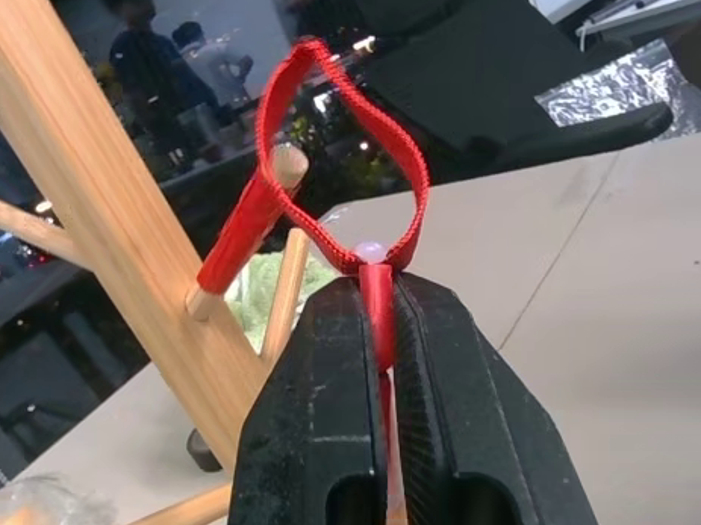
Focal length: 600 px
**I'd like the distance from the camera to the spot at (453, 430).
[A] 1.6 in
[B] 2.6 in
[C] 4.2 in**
[B]

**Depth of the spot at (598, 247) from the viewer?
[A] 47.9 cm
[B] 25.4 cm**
[A]

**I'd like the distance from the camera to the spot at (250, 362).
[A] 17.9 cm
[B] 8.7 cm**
[A]

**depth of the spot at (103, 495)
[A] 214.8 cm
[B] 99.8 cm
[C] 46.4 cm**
[C]

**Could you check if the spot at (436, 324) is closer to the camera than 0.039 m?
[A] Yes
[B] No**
[B]

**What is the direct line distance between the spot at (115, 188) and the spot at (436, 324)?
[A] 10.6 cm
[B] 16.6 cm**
[A]

